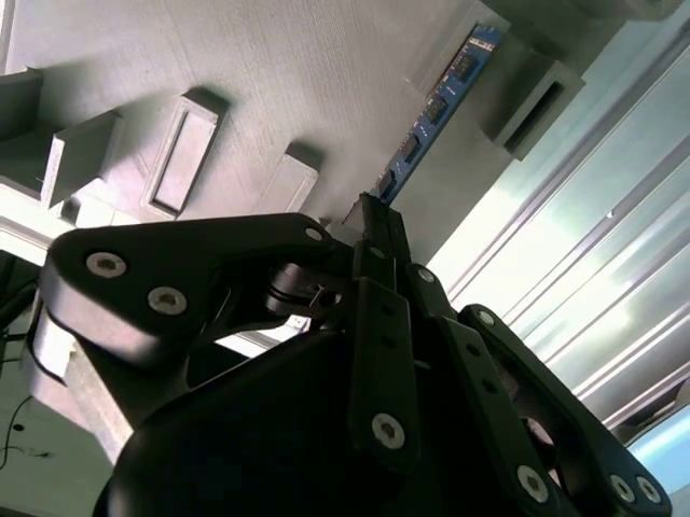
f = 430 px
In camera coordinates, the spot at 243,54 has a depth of 17.1 cm.
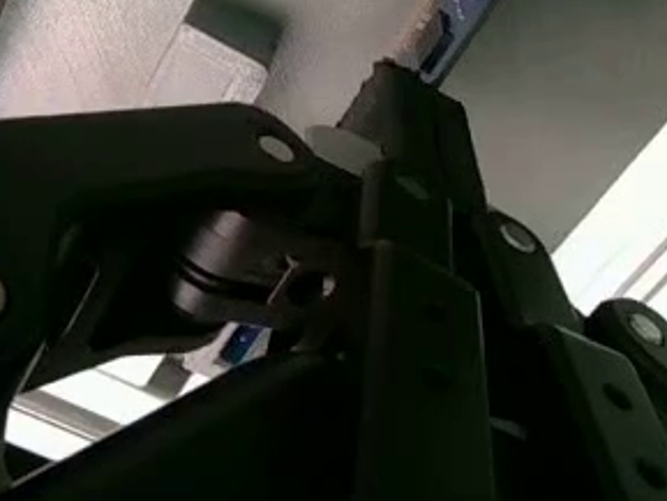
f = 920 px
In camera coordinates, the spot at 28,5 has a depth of 16.5 cm.
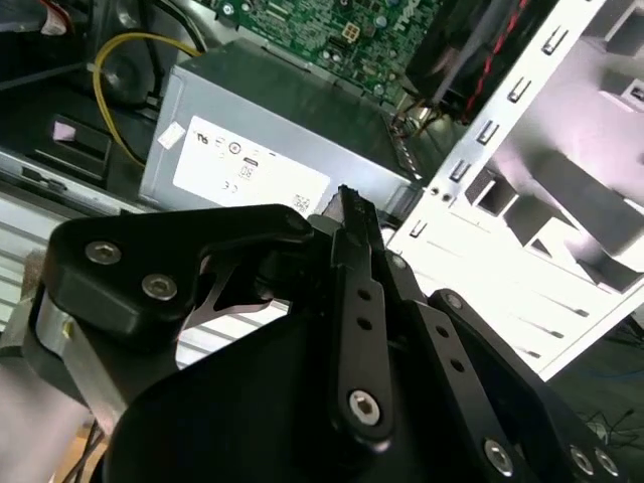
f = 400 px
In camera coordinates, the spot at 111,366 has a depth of 7.0 cm.
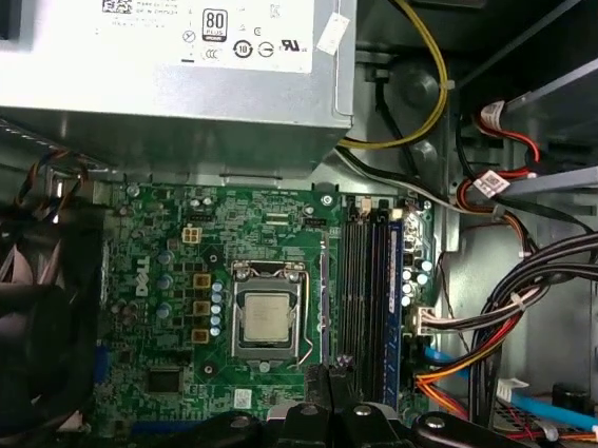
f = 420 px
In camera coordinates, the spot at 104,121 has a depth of 15.7 cm.
